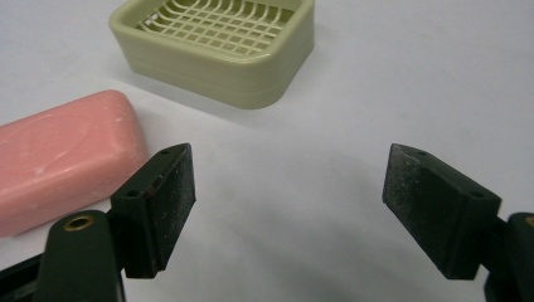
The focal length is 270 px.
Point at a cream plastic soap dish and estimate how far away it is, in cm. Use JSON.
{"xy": [227, 58], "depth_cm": 14.4}
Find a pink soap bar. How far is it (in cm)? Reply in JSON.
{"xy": [73, 147], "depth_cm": 12.5}
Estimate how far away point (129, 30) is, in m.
0.166
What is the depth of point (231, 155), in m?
0.149
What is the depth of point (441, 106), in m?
0.156
